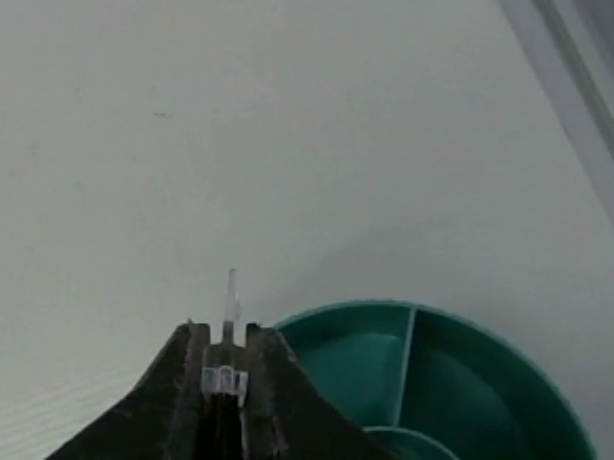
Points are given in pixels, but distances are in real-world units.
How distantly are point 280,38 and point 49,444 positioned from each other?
22.6cm

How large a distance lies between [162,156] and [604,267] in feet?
0.699

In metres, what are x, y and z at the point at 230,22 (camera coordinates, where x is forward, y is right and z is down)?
(0.420, -0.039, -0.106)

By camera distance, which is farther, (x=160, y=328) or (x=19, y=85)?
(x=19, y=85)

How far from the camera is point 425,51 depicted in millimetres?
417

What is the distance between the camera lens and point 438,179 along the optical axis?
40.1cm

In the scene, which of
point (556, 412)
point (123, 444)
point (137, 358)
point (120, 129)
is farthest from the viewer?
point (120, 129)

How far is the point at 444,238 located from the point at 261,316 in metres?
0.093

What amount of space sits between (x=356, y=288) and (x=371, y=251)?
19mm

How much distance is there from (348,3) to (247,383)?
332 mm

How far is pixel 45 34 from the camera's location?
41.7 cm

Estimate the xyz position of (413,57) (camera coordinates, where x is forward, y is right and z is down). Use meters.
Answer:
(0.416, 0.052, -0.085)

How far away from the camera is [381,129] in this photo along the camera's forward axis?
16.03 inches

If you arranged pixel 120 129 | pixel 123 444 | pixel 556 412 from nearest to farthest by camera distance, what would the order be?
pixel 123 444 → pixel 556 412 → pixel 120 129

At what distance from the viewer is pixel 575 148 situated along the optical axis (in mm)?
412

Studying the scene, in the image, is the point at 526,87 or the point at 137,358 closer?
the point at 137,358

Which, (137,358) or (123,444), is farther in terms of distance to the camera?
(137,358)

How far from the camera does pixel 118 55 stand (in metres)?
0.415

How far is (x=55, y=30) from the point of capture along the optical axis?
418mm

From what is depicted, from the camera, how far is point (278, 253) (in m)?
0.391

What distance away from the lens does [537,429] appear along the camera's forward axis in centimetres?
30.7

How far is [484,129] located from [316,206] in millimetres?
90

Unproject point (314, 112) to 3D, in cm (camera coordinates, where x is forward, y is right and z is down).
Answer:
(40.9, 0.3, -5.8)
